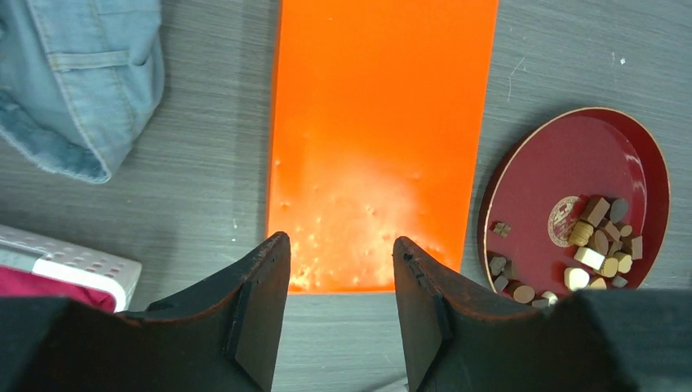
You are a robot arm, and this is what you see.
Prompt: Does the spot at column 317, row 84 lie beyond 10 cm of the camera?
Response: yes

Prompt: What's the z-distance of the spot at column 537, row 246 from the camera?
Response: about 47.0 cm

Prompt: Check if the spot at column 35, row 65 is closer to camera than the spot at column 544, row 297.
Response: yes

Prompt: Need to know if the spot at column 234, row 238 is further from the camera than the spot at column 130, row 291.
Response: yes

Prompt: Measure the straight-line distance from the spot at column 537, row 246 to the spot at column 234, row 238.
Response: about 38.8 cm

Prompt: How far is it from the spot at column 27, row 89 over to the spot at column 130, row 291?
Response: about 18.9 cm

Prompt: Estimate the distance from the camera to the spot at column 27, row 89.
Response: about 28.8 cm

